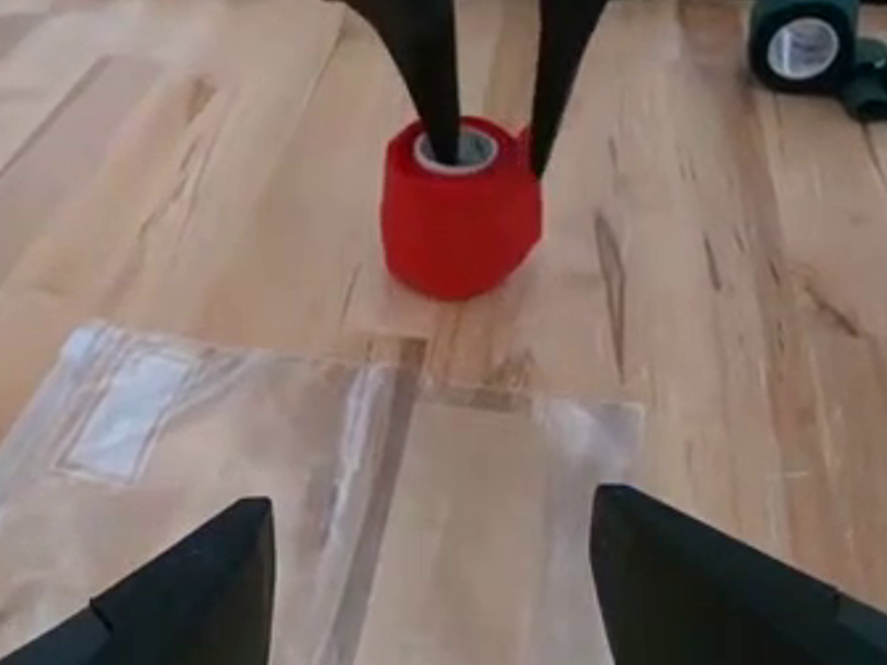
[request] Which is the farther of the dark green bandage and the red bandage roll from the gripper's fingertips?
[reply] dark green bandage
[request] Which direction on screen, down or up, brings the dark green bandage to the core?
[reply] down
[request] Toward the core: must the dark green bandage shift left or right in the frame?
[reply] left
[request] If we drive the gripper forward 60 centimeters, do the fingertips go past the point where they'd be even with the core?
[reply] yes
